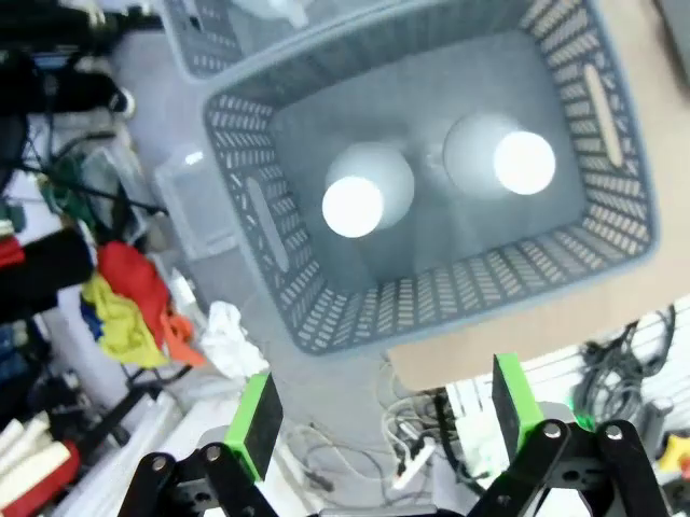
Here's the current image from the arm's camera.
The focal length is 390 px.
**Question:** is the spot at pixel (225, 261) behind the spot at pixel (673, 127) depth-wise
Answer in JSON.
**Answer:** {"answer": true}

**Question:** For this image, is the spot at pixel (486, 142) less than 11 cm away from the camera? Answer in JSON.
**Answer:** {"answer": false}

**Question:** Pick the nearer of the spot at pixel (481, 57) and the spot at pixel (101, 303). Answer in JSON.
**Answer:** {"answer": "spot at pixel (481, 57)"}

**Question:** How far off is the spot at pixel (553, 281) from whoever took this picture in centimeters? Answer in JSON.
**Answer:** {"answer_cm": 26.5}

**Question:** Now find how far the spot at pixel (486, 142) is from the spot at pixel (553, 281). In centimeters, please. Answer in JSON.
**Answer:** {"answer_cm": 11.7}

